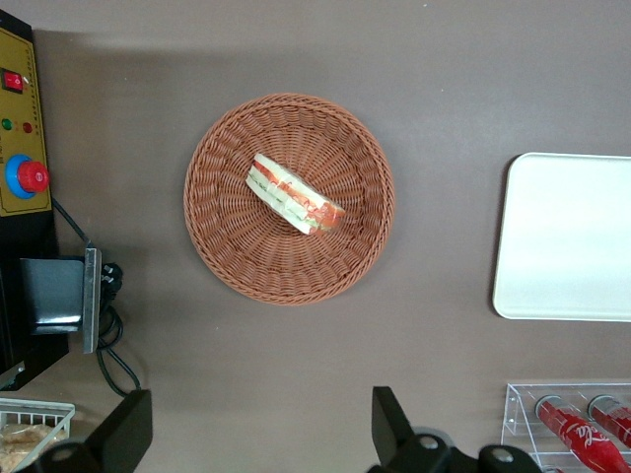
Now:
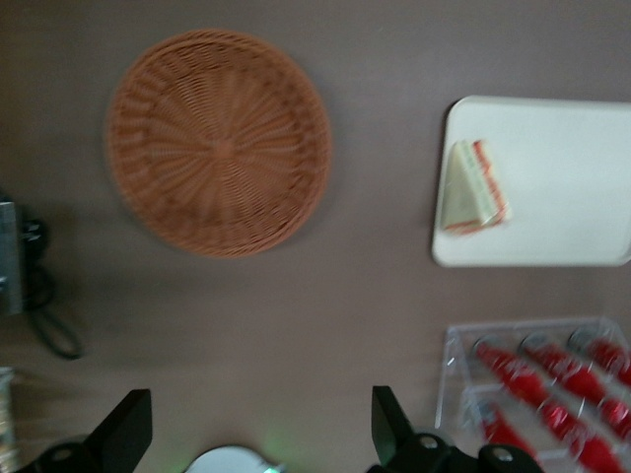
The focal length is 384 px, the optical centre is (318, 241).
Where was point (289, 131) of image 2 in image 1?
[352, 184]
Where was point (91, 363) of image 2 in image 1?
hidden
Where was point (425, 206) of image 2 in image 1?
[484, 258]
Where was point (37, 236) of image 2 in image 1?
[112, 279]
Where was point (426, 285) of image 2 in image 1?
[484, 338]
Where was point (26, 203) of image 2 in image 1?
[105, 247]
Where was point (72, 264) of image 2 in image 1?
[140, 306]
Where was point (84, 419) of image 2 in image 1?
hidden
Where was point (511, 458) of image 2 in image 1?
on the gripper
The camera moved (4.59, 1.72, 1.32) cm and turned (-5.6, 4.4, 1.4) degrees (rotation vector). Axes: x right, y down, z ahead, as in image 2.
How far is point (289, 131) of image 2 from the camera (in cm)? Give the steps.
In image 1: (352, 184)
Lens distortion: small
Corrected for the turn = (352, 184) rotated by (5.6, -4.4, -1.4) degrees = (321, 145)
Disparity in x = 321 - 289 = 32 px
Pixels from centre = 321 - 318 = 3 px
Depth = (focal length * move right - pixels from centre * move ahead) / disparity = (384 * 4.59 - 3 * 1.32) / 32 = (1762.56 - 3.96) / 32 = 1758.6 / 32 = 55.0 cm
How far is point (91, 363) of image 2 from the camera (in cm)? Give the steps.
In image 1: hidden, so can't triangulate
Depth: about 62.4 cm
